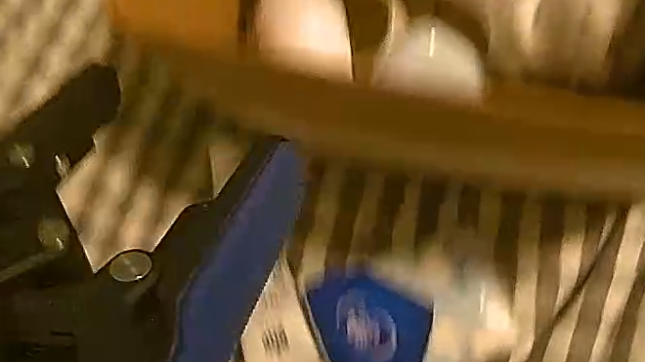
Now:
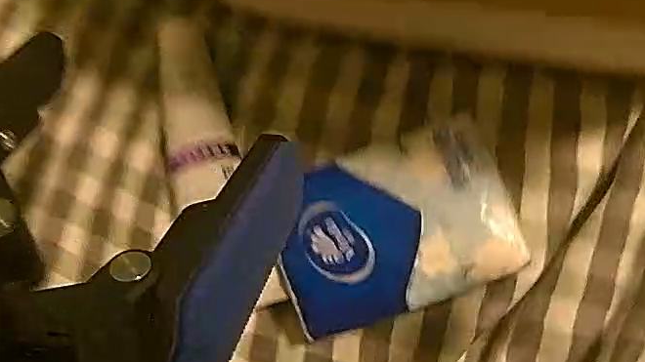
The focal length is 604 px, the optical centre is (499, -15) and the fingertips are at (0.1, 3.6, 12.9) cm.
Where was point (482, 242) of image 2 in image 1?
[481, 329]
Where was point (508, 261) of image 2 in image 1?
[503, 343]
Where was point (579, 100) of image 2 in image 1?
[562, 215]
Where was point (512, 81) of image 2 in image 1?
[508, 201]
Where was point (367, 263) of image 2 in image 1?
[391, 344]
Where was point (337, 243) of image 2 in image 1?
[367, 326]
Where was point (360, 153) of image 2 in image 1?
[383, 256]
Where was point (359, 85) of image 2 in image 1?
[380, 200]
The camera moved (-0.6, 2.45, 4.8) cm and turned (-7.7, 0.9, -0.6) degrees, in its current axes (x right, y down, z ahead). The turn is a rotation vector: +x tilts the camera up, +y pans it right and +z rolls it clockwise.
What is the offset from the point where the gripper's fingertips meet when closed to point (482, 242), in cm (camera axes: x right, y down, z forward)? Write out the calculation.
Same point in image 1: (481, 329)
Lens distortion: too large to triangulate
Depth ≈ 16.3 cm
Right of the camera ≈ -0.5 cm
Down from the camera ≈ 7.4 cm
From the fingertips = (right, down, depth) - fingertips = (-0.5, 7.4, 16.3) - (0.1, 3.6, 12.9) = (-0.6, 3.8, 3.4) cm
If I closed now, would that point be between the fingertips? no
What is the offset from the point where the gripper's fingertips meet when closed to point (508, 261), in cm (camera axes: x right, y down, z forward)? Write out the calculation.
Same point in image 1: (503, 343)
Lens distortion: too large to triangulate
Depth ≈ 16.2 cm
Right of the camera ≈ 0.3 cm
Down from the camera ≈ 8.0 cm
From the fingertips = (right, down, depth) - fingertips = (0.3, 8.0, 16.2) - (0.1, 3.6, 12.9) = (0.2, 4.4, 3.3) cm
If I closed now, would that point be between the fingertips? no
